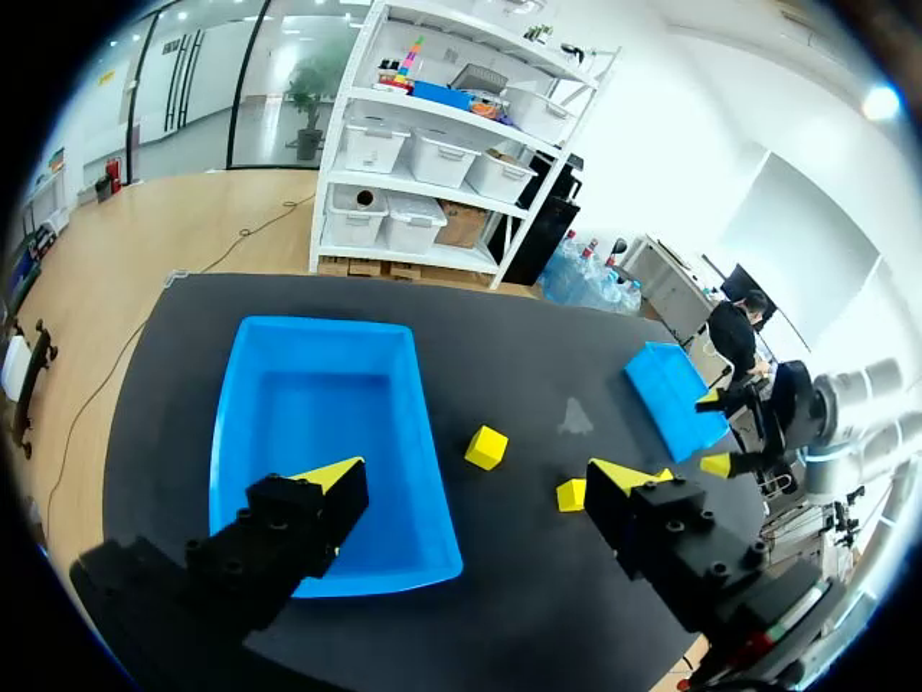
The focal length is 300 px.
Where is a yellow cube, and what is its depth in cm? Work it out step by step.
Position in the image: (484, 453)
Edge pixels: (478, 466), (495, 431)
Span in pixels = √((495 − 478)² + (466 − 431)²) = 39 px
True span ≈ 4.0 cm
Depth = focal length × true span ÷ span in pixels = 300 × 4.0 ÷ 39 = 30.8 cm
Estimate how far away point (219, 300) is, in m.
0.283
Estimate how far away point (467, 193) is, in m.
1.344
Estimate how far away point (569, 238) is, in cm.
202.0
